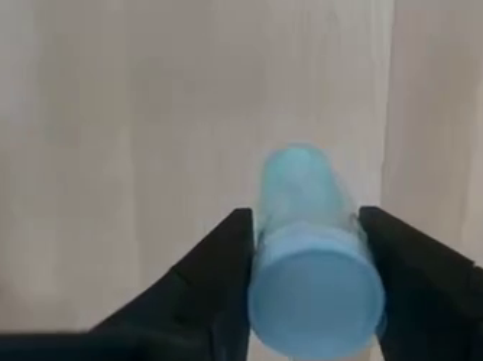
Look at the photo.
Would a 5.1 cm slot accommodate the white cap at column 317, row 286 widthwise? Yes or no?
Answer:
yes
